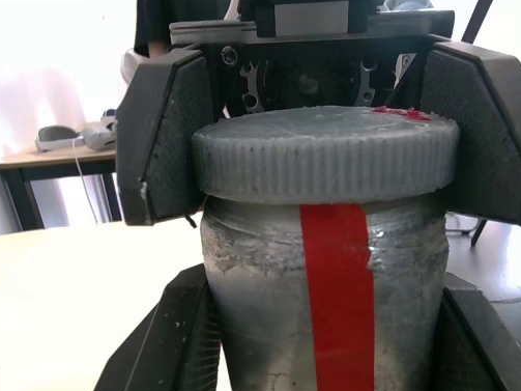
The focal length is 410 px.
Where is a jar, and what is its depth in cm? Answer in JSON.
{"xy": [323, 351], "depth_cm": 6.9}
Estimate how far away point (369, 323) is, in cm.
6.7
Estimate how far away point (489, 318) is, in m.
0.070
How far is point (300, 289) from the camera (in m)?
0.065
